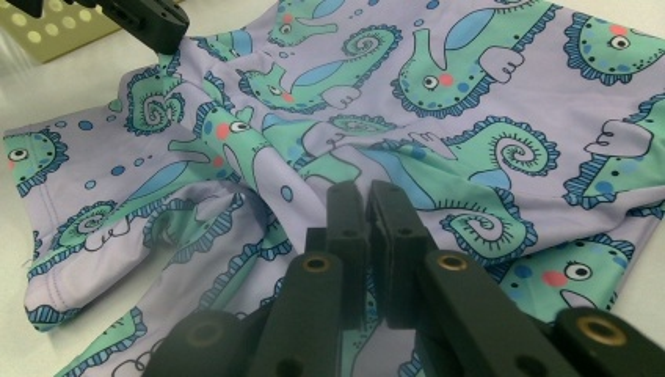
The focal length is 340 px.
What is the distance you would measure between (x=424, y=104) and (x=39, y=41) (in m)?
0.336

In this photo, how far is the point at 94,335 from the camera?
0.499 feet

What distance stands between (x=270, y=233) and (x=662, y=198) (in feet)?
0.546

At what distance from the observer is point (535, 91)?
187mm

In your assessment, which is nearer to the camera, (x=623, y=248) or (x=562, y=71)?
(x=623, y=248)

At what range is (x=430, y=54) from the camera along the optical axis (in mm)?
213

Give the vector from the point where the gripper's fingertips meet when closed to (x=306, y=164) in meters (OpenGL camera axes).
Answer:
(-0.020, 0.020, -0.044)

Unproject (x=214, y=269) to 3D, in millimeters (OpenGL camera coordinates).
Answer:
(-51, -35, -149)

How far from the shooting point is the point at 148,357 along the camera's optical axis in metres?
0.135

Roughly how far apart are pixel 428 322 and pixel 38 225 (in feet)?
0.718

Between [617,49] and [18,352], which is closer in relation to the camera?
[18,352]

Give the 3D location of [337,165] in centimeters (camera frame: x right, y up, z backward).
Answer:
(0.3, 1.1, -15.6)

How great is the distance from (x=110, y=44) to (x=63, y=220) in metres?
0.206

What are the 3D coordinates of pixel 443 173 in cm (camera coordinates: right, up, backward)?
(5.0, 0.7, -15.2)

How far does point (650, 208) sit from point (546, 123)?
5.8 cm

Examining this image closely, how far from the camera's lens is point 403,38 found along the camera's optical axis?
0.226m

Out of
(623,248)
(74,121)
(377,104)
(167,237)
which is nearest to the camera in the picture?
(623,248)

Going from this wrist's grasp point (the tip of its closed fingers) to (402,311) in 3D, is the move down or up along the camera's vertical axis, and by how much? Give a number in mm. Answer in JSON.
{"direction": "down", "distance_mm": 20}

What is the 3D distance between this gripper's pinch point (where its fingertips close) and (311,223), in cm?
1.7

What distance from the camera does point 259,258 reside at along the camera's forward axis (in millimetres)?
161

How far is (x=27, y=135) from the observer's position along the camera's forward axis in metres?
0.215

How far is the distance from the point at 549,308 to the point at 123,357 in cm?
15.9

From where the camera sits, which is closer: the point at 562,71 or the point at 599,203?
the point at 599,203

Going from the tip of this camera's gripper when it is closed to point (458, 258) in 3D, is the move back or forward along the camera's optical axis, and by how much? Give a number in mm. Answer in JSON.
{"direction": "back", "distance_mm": 39}

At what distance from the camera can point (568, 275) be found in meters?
0.134

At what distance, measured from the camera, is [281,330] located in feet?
0.179

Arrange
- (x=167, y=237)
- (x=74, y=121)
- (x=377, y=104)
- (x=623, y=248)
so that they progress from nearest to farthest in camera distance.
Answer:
1. (x=623, y=248)
2. (x=167, y=237)
3. (x=377, y=104)
4. (x=74, y=121)
